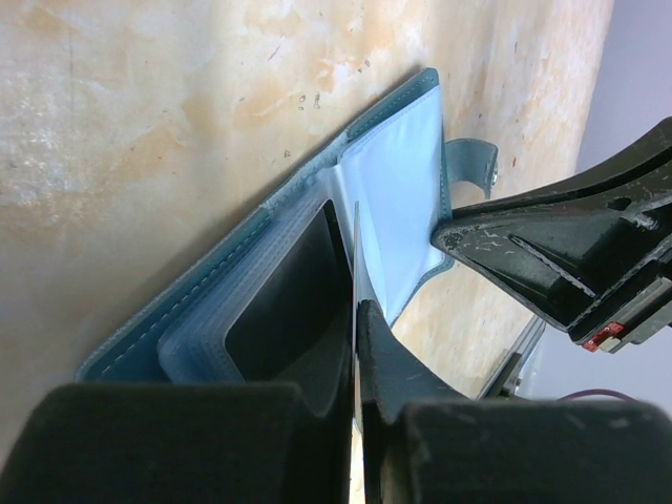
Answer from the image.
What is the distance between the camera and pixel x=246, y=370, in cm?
Close to 11.1 cm.
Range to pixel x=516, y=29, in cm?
26.0 cm from the camera.
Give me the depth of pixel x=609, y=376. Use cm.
Estimated at 69.4 cm.
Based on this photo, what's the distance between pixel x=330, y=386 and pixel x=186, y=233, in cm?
It comes to 5.2 cm.
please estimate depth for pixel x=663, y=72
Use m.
About 0.552 m from the camera.
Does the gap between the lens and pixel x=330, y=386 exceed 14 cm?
no
